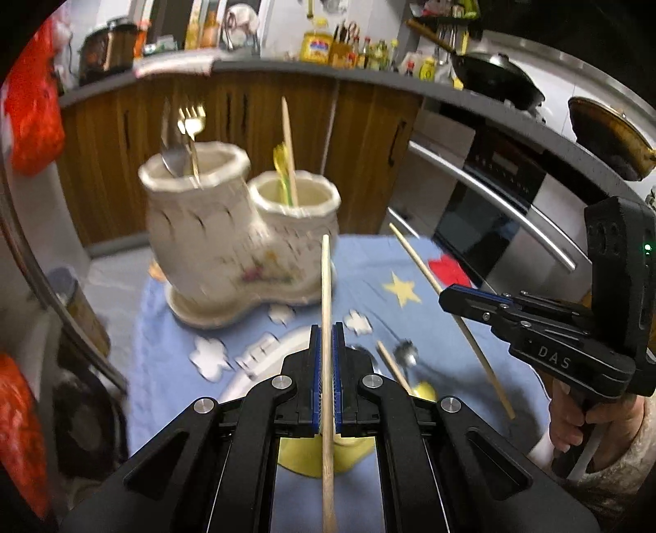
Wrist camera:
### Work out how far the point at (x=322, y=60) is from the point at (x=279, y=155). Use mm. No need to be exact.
About 1268 millimeters.

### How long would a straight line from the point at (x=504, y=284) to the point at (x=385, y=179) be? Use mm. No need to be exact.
roughly 482 millimeters

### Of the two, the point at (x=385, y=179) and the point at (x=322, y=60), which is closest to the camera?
the point at (x=385, y=179)

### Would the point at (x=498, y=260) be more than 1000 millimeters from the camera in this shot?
No

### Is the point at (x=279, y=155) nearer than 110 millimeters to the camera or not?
No

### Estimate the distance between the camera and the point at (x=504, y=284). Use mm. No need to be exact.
It's roughly 461 millimeters from the lens.

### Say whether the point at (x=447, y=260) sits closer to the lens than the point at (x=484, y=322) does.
No

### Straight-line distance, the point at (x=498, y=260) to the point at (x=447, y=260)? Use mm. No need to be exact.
Around 199 millimeters, point to point.

